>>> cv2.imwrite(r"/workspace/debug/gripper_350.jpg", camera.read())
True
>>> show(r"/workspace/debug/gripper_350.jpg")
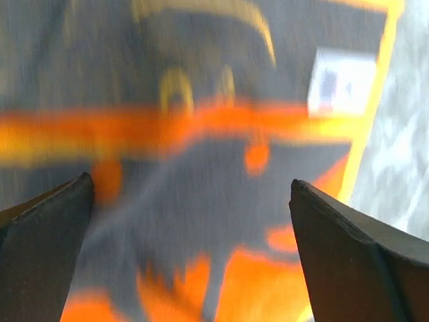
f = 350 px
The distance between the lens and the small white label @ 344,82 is 21 centimetres.
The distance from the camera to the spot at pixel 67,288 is 13 centimetres.
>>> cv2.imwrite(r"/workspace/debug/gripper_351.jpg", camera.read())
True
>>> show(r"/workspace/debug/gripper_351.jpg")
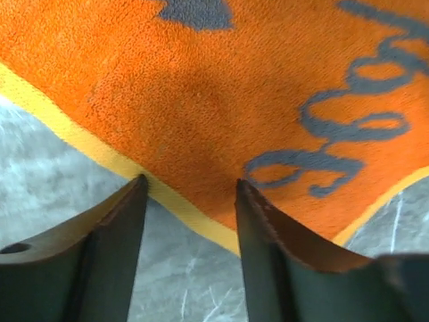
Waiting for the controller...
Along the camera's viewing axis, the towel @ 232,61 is 13 centimetres out.
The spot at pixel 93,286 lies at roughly 8 centimetres from the camera.
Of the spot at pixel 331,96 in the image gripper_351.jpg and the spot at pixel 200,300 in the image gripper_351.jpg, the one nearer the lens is the spot at pixel 331,96 in the image gripper_351.jpg.
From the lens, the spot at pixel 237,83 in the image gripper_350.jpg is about 18 centimetres away.
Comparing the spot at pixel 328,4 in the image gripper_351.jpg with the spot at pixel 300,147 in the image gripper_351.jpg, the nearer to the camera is the spot at pixel 328,4 in the image gripper_351.jpg.
